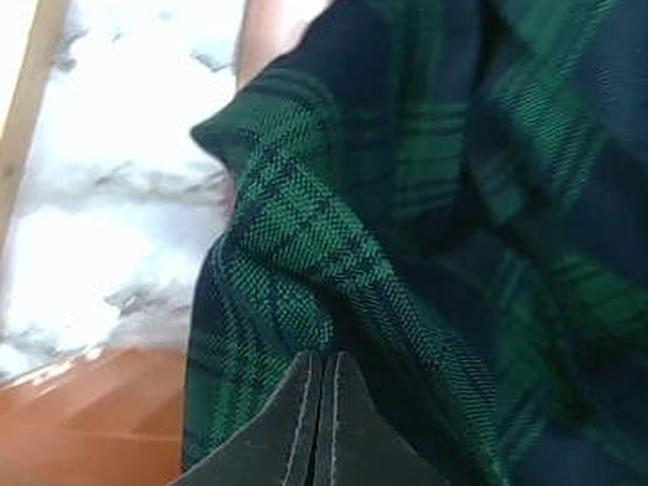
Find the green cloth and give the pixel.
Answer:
(585,198)

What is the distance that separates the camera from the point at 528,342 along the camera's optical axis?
225mm

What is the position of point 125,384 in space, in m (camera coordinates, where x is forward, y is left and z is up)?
(0.262, 0.073, -0.052)

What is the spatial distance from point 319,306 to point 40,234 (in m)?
0.22

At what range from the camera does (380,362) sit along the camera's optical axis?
6.06 inches

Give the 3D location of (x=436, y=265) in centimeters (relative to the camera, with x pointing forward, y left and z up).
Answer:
(22.1, -3.5, -0.7)

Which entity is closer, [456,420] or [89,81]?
[456,420]

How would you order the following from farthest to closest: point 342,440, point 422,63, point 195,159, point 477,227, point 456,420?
1. point 195,159
2. point 477,227
3. point 422,63
4. point 456,420
5. point 342,440

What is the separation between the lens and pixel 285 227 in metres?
0.15

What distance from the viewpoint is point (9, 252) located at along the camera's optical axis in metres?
0.33

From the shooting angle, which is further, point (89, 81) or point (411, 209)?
point (89, 81)

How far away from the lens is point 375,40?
0.607 ft

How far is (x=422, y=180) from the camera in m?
0.21

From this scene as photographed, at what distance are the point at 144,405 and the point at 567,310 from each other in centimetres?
14.6

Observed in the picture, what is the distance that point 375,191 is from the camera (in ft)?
0.64

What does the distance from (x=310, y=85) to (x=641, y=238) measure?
0.313 feet

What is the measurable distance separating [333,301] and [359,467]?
0.223 feet

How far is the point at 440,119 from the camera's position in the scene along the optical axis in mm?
208
